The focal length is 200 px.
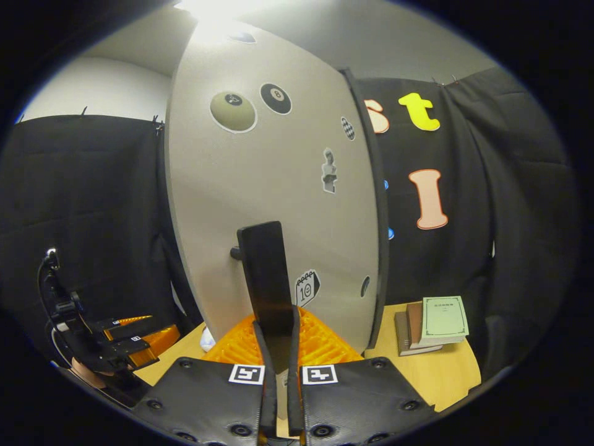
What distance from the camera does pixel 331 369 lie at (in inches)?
2.50

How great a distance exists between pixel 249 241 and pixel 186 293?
1.20 metres

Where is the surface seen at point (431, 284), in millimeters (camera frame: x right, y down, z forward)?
(615, 303, 702)

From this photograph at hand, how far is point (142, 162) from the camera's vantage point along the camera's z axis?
886 mm

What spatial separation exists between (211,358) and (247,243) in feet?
0.25

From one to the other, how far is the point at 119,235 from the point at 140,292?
0.37 metres

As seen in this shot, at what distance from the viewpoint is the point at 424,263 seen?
0.70 meters

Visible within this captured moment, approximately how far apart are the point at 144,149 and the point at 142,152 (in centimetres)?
3.6

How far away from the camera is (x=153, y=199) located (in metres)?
0.94

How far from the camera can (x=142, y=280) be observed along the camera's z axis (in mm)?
792

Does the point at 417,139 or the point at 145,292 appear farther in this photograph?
the point at 145,292

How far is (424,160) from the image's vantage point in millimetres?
639

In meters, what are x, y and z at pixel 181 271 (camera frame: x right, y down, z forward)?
(-0.669, 0.321, 0.976)

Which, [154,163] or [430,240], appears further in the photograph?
[154,163]

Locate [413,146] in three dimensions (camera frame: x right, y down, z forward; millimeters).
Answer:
(473, -349, 642)

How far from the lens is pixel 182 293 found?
1001mm

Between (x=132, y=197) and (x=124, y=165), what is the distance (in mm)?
241

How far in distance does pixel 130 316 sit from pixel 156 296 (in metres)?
0.23

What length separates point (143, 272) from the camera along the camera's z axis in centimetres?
80.9

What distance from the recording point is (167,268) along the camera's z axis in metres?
0.97
